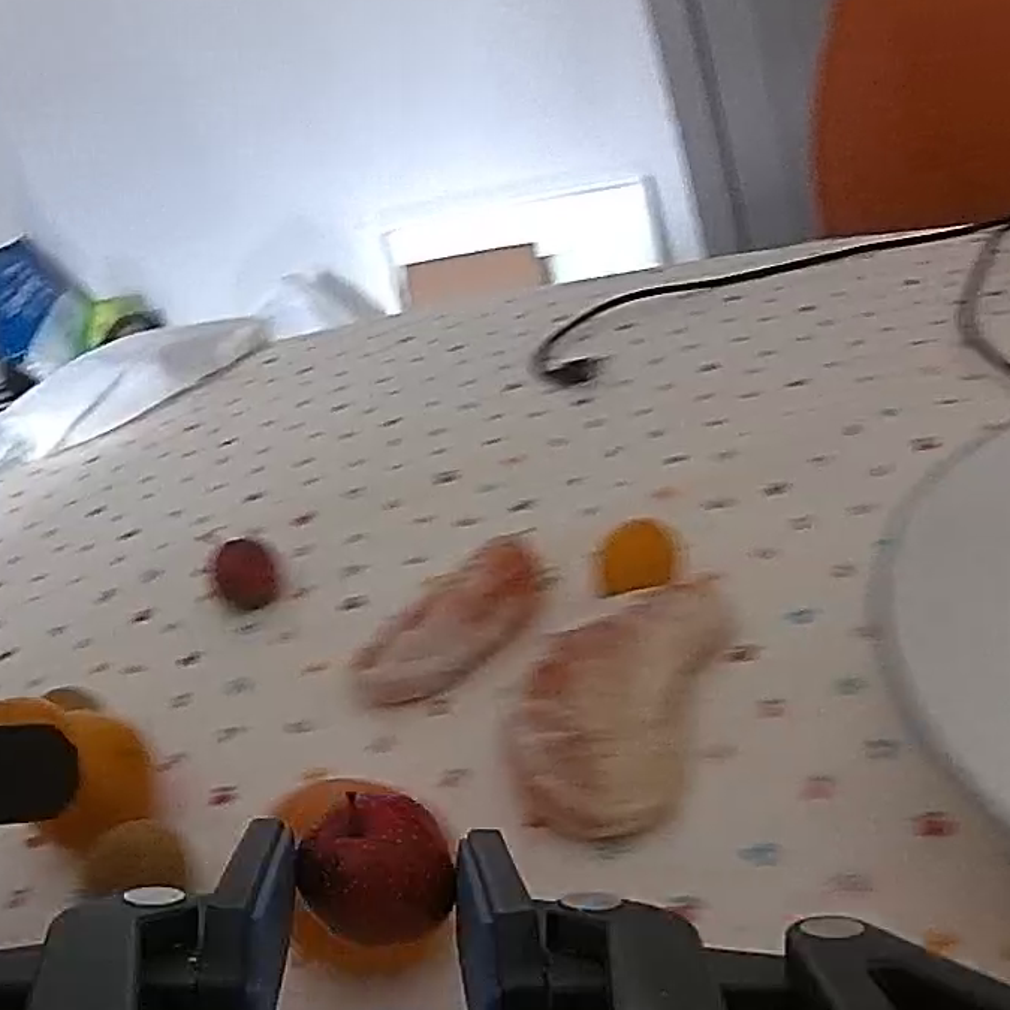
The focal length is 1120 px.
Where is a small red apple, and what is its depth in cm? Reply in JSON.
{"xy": [371, 874], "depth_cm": 12.5}
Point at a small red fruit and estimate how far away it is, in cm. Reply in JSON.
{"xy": [247, 576], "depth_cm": 37.4}
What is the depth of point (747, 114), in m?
1.573
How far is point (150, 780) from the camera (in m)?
0.285
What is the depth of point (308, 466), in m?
0.477
